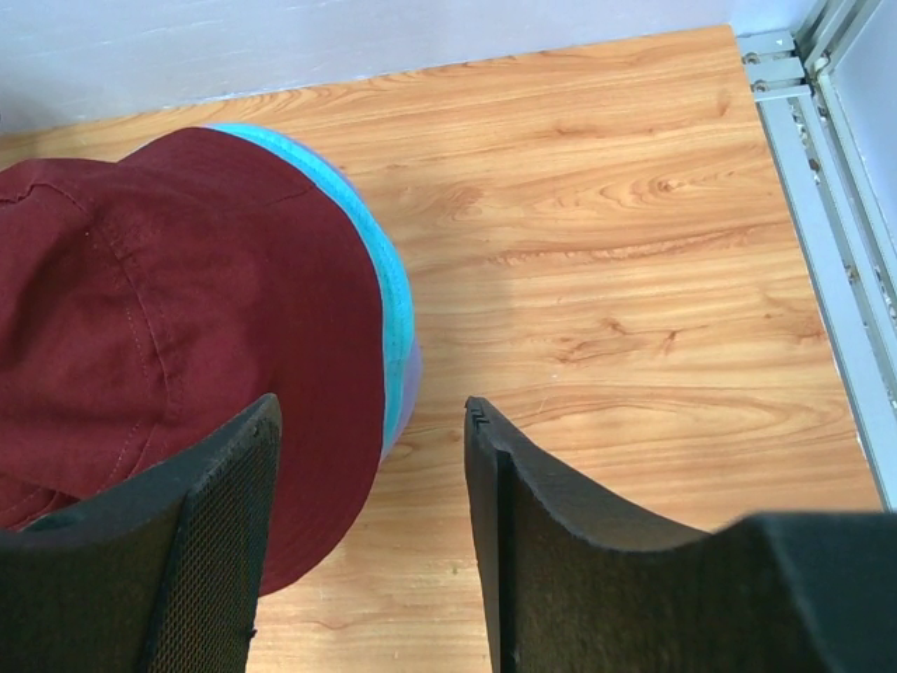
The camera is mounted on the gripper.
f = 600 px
Sorting objects by depth in ascending order, with depth measured from the camera, which comes last, the teal-blue brim seen at [391, 314] or the dark red hat seen at [103, 324]? Answer: the teal-blue brim
If the image gets a direction arrow showing which way the gripper must move to reach the dark red hat seen at [103, 324], does it point right or left? Answer: left
Printed on a clear overhead transparency and flipped over, which side of the teal-blue brim seen at [391, 314] would the dark red hat seen at [103, 324] show up on, right or left? Answer: right
With a depth crop keeping only points farther than some threshold, which of the teal-blue brim seen at [391, 314] or the dark red hat seen at [103, 324] could be kept while the other is removed? Answer: the teal-blue brim
